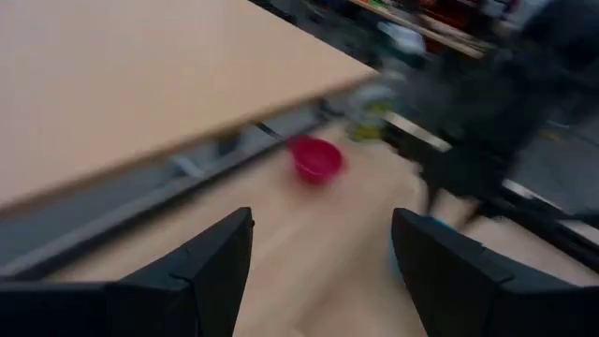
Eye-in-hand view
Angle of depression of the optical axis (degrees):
40
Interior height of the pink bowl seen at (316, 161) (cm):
4
